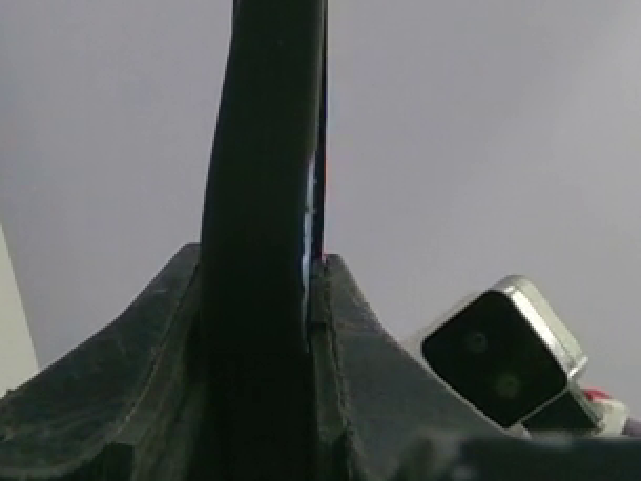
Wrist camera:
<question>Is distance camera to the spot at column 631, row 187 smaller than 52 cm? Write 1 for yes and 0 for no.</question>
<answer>0</answer>
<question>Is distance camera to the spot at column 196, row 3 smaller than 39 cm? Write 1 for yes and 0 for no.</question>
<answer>0</answer>
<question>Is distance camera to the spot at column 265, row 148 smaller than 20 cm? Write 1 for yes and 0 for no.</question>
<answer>1</answer>
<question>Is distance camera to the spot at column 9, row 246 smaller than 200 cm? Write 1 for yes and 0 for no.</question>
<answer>1</answer>
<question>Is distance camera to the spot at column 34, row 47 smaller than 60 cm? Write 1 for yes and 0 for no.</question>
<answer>0</answer>
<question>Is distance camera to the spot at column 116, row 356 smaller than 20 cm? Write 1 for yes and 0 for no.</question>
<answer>1</answer>
